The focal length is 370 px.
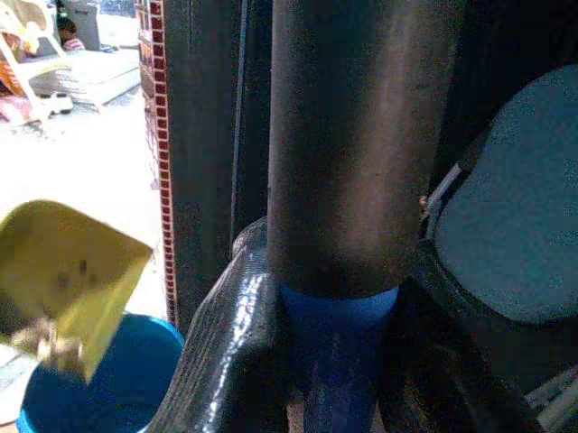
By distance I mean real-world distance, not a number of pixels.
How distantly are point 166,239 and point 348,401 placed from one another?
29.21 inches

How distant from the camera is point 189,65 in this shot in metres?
0.573

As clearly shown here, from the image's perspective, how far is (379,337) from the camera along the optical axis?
66 millimetres

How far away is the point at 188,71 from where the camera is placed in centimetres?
57.8

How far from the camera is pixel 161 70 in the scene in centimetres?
57.4

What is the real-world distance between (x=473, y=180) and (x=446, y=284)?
20.9 cm

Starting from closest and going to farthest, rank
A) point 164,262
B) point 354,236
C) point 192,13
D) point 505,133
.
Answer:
point 354,236
point 192,13
point 505,133
point 164,262

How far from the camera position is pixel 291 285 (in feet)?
0.201

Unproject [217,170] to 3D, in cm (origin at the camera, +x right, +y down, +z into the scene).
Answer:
(-13.4, -7.7, 68.7)

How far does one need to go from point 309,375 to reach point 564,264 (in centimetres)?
66.2

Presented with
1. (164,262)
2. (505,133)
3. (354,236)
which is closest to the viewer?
(354,236)

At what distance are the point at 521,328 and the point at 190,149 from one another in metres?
0.630

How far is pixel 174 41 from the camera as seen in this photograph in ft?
1.809

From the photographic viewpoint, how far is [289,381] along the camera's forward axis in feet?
0.207

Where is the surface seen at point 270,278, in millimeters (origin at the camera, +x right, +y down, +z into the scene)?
(-3, 12, 66)

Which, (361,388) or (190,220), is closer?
(361,388)

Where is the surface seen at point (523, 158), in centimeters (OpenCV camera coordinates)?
(39.6, -8.9, 62.0)

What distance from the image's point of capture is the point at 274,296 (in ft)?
0.203

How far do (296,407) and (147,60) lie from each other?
63.3 centimetres

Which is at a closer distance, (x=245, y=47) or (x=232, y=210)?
(x=245, y=47)

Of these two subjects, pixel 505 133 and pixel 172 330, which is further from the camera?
pixel 172 330

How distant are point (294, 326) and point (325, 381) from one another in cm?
1.4

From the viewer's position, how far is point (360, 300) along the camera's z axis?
0.199 ft
